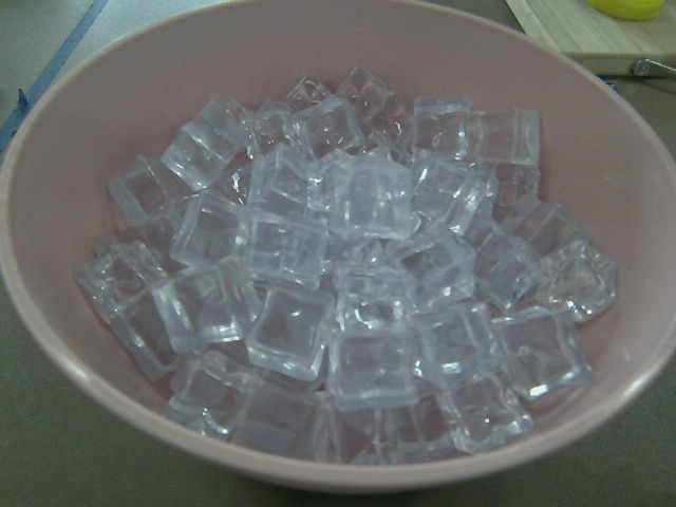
Q: What's the depth of the point at (x=336, y=348) in this frame?
Options: 7.3 cm | 32.0 cm | 67.1 cm | 15.2 cm
A: 15.2 cm
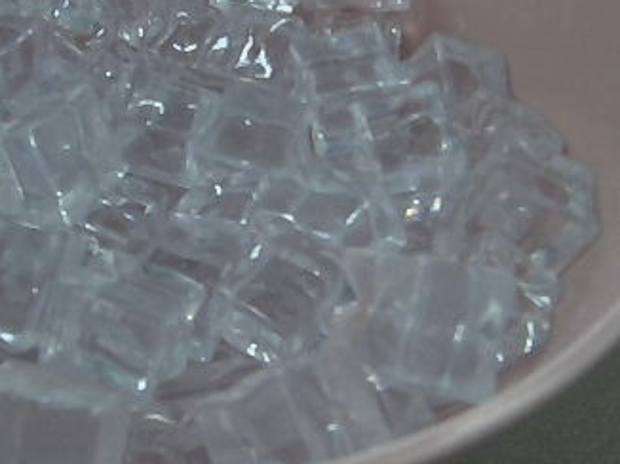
Q: What's the depth of the point at (x=613, y=457) in this frame?
Options: 5.0 cm | 2.4 cm | 22.0 cm | 10.5 cm
A: 22.0 cm
